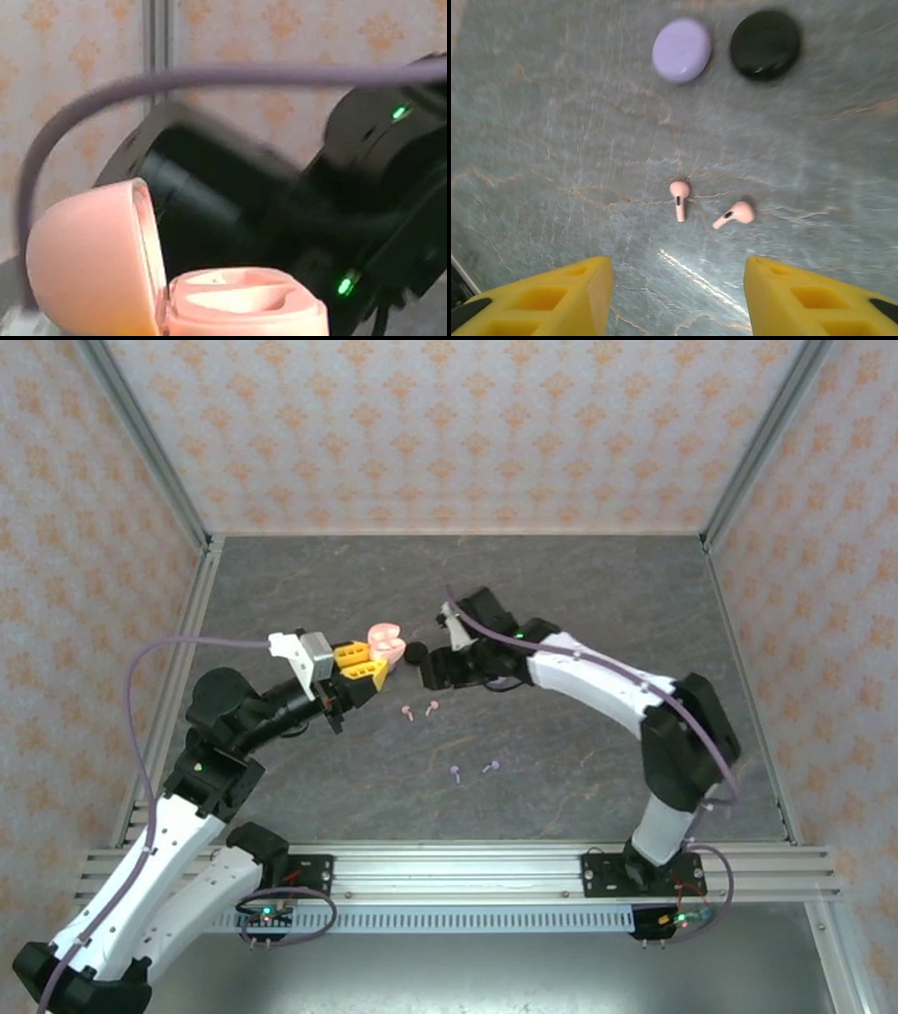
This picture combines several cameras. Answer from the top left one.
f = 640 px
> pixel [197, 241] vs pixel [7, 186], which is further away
pixel [7, 186]
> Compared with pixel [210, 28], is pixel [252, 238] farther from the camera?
No
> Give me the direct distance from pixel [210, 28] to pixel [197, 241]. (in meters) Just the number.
0.727
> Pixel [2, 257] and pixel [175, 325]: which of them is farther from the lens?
pixel [2, 257]
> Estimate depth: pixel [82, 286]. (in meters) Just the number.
0.076
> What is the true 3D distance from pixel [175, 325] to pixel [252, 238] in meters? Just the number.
0.169
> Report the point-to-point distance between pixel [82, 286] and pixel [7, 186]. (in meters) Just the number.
0.772
